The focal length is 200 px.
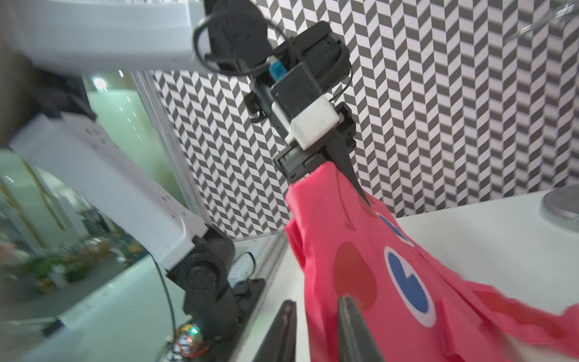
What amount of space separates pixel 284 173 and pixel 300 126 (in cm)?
7.8

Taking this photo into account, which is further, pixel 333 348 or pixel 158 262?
pixel 158 262

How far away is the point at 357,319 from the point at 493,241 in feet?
1.342

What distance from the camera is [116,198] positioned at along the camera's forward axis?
0.258 metres

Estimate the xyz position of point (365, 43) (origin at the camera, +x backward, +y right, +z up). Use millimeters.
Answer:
(-452, 160, 292)

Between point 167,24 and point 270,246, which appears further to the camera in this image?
point 270,246

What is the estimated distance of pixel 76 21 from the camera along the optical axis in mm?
211

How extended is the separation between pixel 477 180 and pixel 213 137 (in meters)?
0.688

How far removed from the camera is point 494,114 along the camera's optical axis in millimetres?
439

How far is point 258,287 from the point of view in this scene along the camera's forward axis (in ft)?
1.271

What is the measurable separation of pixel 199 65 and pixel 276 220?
46.6 cm

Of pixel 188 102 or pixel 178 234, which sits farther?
pixel 188 102

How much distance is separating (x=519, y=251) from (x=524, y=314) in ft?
0.415

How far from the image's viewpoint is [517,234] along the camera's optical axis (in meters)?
0.334

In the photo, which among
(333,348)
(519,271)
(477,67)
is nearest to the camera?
(333,348)

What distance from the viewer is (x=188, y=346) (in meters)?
0.312

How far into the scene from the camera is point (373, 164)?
53.1cm

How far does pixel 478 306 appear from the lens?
0.218 m

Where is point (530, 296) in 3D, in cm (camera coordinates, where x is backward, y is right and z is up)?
(-23.9, 28.2, -12.3)

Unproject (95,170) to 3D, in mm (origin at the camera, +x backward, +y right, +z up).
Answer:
(-247, -242, 16)

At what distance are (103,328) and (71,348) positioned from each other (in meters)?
0.047

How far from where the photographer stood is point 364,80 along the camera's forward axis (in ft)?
1.561

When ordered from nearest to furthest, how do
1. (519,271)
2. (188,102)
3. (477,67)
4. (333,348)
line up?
1. (333,348)
2. (519,271)
3. (477,67)
4. (188,102)
